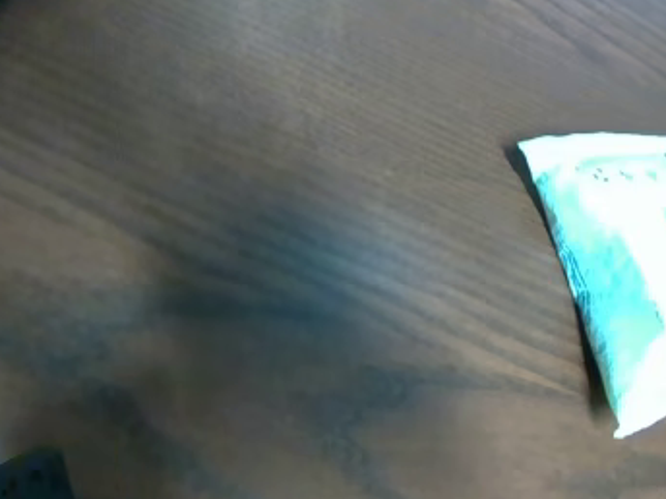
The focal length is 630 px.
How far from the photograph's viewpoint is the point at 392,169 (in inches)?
9.75

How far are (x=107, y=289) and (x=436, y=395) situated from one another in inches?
4.54

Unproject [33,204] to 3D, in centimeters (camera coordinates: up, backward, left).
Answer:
(1.4, -19.6, 9.1)

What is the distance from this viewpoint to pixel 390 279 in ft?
0.755

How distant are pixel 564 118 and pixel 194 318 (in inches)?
7.72

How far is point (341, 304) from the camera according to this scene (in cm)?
22.0

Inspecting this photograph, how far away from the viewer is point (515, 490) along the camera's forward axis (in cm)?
21.8

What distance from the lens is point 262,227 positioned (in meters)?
0.220

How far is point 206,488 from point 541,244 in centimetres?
16.3

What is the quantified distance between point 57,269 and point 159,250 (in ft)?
0.100

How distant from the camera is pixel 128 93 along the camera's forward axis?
0.221 meters

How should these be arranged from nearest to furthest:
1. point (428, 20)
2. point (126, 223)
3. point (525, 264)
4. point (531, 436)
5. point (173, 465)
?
point (173, 465)
point (126, 223)
point (531, 436)
point (525, 264)
point (428, 20)

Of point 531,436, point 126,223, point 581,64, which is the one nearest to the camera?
point 126,223

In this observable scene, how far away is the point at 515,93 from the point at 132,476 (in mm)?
224

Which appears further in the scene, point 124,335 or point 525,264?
point 525,264

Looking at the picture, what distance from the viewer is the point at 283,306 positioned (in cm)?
21.3

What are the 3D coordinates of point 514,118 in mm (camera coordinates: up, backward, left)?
(59, -281, -82)

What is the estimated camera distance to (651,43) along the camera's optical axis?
0.337 meters

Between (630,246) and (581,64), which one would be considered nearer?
(630,246)

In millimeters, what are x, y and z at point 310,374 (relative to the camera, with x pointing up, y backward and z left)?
(-41, -208, 7)

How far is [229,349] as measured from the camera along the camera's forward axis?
0.202 m

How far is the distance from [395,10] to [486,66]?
49mm

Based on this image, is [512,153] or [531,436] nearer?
[531,436]
